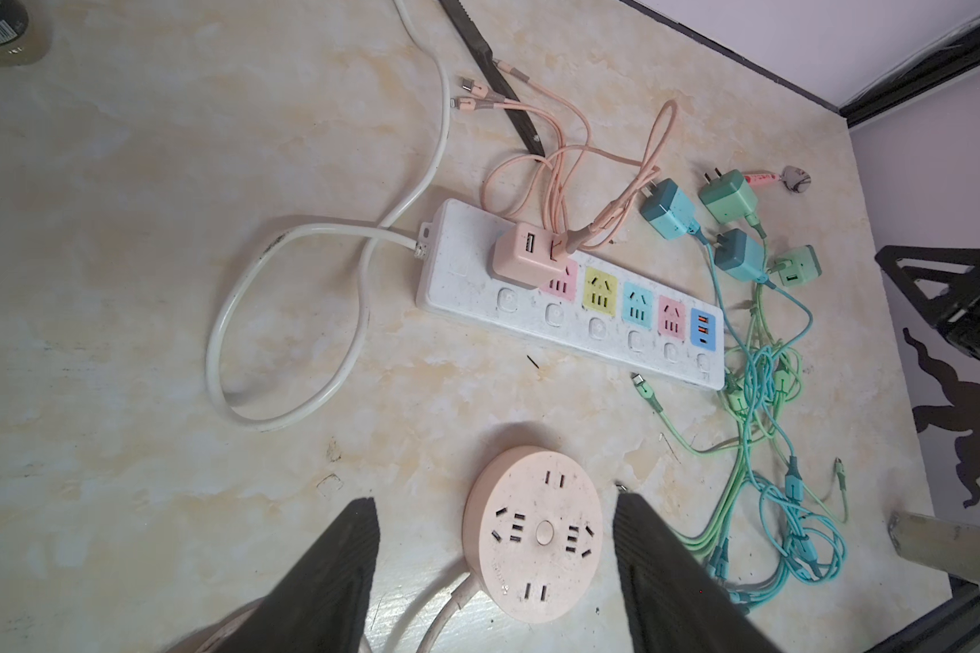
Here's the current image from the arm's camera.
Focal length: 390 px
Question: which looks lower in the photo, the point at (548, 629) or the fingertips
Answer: the point at (548, 629)

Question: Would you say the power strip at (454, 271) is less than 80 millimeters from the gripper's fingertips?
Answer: no

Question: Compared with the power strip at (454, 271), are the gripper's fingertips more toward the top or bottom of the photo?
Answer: bottom

